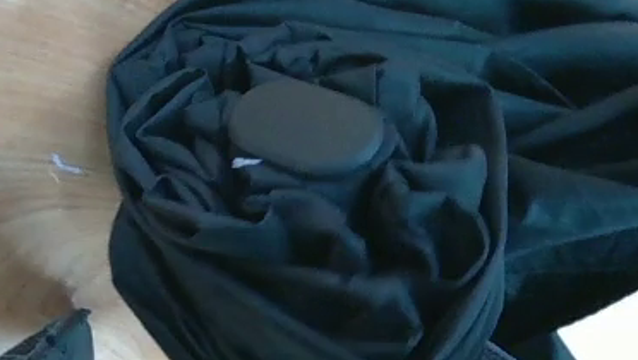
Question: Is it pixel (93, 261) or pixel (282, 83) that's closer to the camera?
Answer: Pixel (282, 83).

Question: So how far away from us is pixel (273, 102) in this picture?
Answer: 11.6 centimeters.

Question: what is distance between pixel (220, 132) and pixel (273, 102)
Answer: 1.0 centimeters.

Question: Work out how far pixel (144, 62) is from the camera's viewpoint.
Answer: 12.8 centimeters.

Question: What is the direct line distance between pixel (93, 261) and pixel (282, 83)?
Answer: 5.5 centimeters.

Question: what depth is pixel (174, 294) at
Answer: 11.5 centimeters.

